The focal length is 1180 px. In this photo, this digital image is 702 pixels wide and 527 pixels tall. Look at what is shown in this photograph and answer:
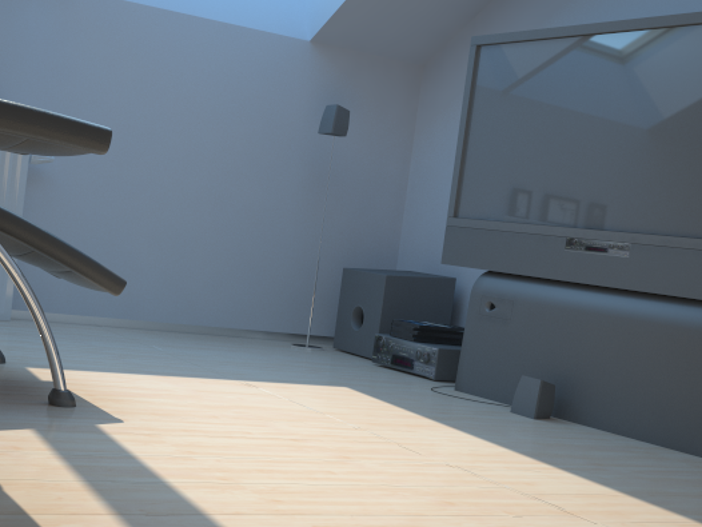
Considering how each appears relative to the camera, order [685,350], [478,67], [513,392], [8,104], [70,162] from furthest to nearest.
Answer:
[70,162]
[478,67]
[513,392]
[685,350]
[8,104]

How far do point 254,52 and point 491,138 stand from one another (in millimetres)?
1499

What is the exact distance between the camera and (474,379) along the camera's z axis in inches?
184

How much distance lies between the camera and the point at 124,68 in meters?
5.44

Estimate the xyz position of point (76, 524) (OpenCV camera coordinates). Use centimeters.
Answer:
(-46, 44, 197)

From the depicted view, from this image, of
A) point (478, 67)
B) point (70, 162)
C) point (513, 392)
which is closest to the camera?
point (513, 392)

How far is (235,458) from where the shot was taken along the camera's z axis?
2.74 metres

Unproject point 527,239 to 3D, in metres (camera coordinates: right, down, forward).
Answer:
(0.68, -0.09, 4.57)

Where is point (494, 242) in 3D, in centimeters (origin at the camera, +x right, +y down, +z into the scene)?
(57, -8, 472)

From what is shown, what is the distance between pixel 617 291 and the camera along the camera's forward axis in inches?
166

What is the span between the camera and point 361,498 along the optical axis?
8.16ft

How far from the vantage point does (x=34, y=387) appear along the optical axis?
338 cm

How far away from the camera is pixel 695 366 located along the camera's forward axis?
3.85 metres

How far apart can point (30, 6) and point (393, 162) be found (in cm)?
202

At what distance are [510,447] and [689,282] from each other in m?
0.94

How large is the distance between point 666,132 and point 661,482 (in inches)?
54.7

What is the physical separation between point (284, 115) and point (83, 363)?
7.21 feet

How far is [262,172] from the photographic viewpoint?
5.84 metres

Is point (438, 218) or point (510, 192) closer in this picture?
point (510, 192)

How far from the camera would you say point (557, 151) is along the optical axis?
451 centimetres

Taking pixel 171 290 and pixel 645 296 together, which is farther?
pixel 171 290

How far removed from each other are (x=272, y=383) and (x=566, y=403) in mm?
1055

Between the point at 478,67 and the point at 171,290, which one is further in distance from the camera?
the point at 171,290
